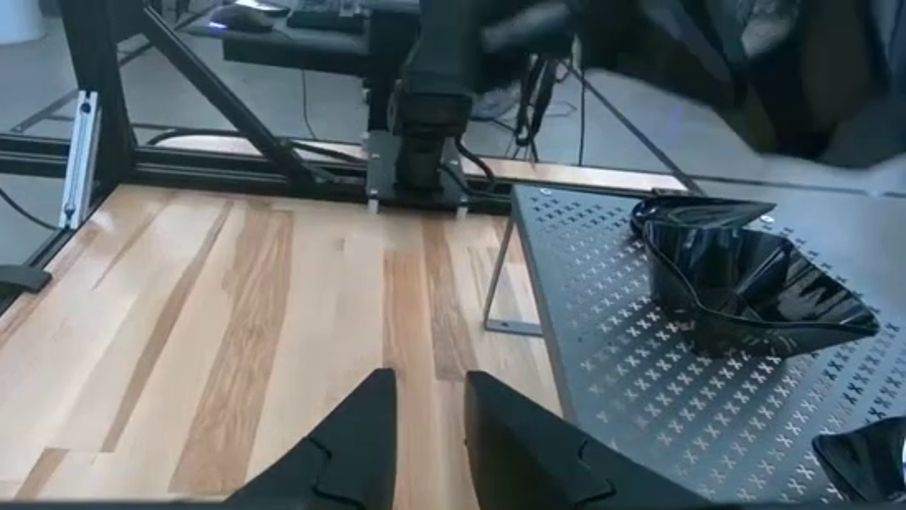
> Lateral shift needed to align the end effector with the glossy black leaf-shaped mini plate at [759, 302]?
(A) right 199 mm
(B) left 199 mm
A
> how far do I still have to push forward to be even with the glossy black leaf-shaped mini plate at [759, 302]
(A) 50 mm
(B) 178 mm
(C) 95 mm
B
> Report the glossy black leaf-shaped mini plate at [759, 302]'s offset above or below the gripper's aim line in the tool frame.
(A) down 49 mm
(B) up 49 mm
A
